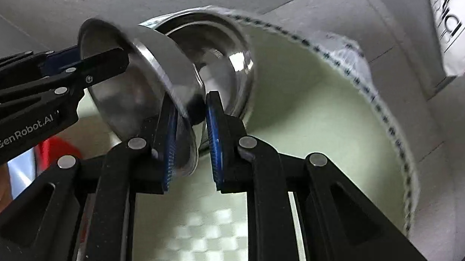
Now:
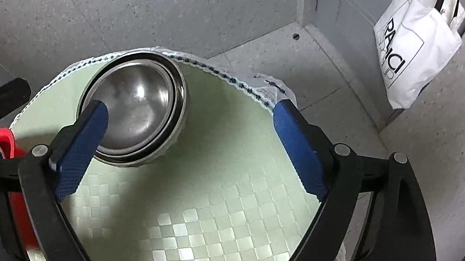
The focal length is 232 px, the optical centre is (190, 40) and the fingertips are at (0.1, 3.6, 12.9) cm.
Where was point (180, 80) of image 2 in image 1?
[244, 43]
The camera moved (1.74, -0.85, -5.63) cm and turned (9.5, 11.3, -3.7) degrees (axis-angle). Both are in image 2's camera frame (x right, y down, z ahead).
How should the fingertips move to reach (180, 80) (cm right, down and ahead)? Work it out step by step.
Same point in image 1: (244, 43)
Lens distortion: too large to triangulate
Estimated depth ≈ 25.3 cm
Right of the camera = (x - centre x) * depth / focal length = (180 - 190) * 25.3 / 232 = -1.1 cm
Down from the camera = (y - centre y) * depth / focal length = (80 - 40) * 25.3 / 232 = 4.4 cm
Offset = (right, down, depth) - fingertips = (-1.1, 4.4, 25.3) - (0.1, 3.6, 12.9) = (-1.2, 0.8, 12.4) cm
Between the fingers? no
